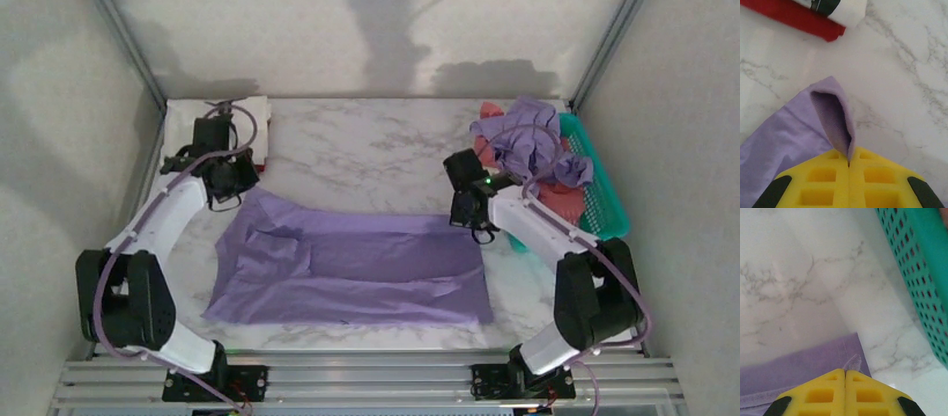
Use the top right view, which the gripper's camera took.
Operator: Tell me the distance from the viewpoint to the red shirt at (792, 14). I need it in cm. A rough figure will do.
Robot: About 18 cm
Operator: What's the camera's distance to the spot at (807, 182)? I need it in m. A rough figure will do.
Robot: About 0.06 m
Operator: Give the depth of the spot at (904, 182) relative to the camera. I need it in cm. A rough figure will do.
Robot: About 6 cm
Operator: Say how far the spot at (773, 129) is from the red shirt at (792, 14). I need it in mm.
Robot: About 122 mm
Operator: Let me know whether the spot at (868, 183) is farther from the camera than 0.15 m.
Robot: No
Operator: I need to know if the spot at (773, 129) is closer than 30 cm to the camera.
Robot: Yes
